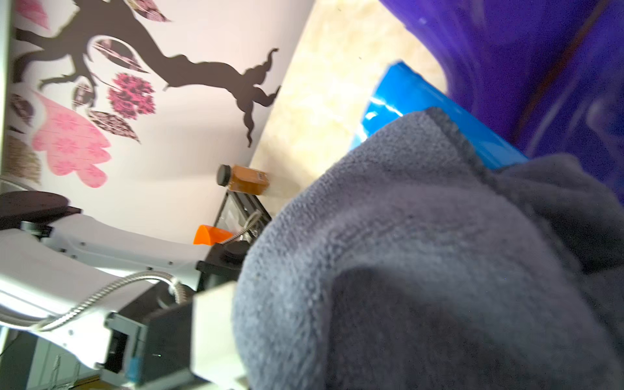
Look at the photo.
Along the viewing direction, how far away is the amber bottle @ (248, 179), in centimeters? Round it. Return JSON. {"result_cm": 47}
